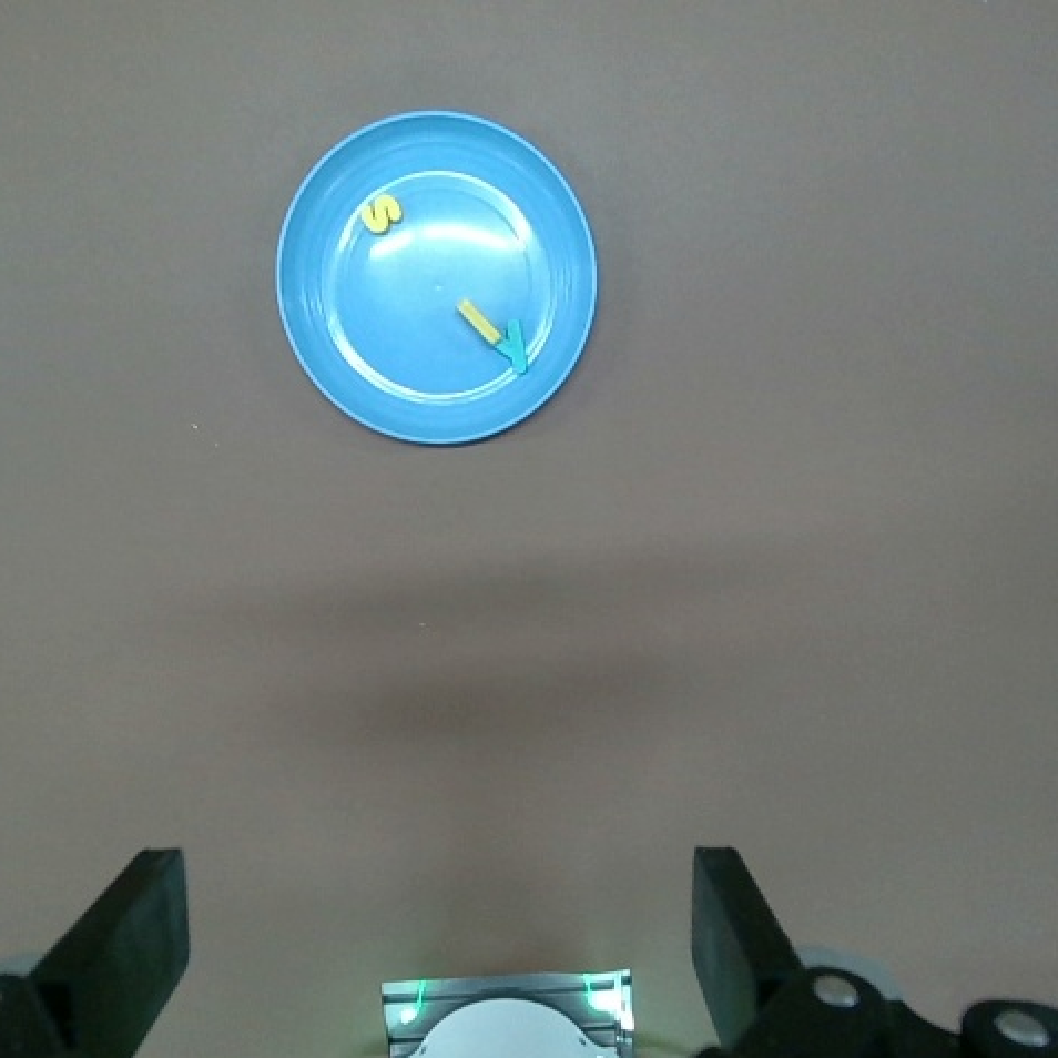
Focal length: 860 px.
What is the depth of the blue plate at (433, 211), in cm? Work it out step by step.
Physical span ≈ 19.7 cm
Edge pixels: (436, 114), (436, 442)
Apparent span = 442 − 114 = 328 px
Distance = focal length × physical span / apparent span = 860 × 19.7 / 328 = 51.7 cm
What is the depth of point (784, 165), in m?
0.538
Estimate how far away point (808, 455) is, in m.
0.579
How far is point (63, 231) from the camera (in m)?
0.546
